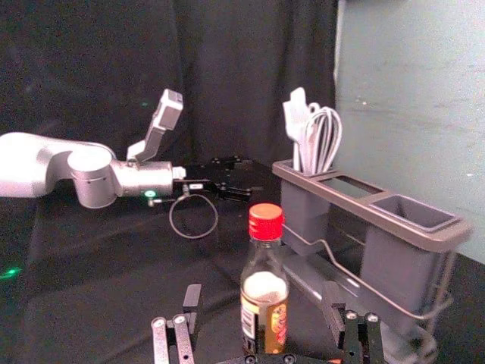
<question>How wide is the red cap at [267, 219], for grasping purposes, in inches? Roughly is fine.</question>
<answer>1in</answer>
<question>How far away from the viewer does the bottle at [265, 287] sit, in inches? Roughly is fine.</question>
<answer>10in</answer>
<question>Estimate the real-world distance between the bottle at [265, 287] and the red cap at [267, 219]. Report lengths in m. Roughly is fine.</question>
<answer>0.06m</answer>
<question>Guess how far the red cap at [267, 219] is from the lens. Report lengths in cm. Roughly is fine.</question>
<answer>25cm</answer>
